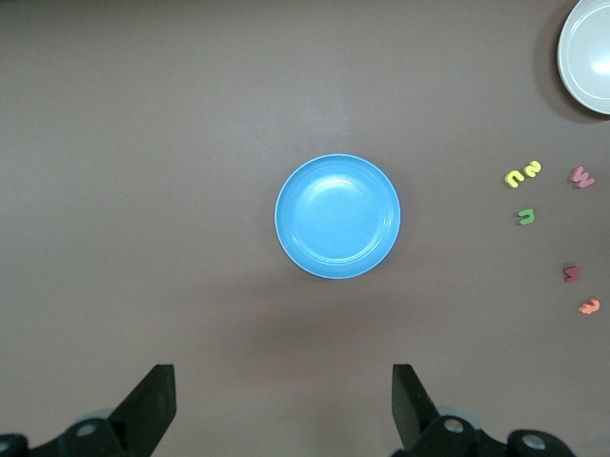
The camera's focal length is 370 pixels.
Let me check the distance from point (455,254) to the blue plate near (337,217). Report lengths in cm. Straight line: 20.7 centimetres.
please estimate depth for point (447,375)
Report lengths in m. Its depth is about 0.642 metres.
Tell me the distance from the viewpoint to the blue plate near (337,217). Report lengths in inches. It's 23.6 inches away.
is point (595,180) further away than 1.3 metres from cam No.
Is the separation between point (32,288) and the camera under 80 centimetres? Yes.
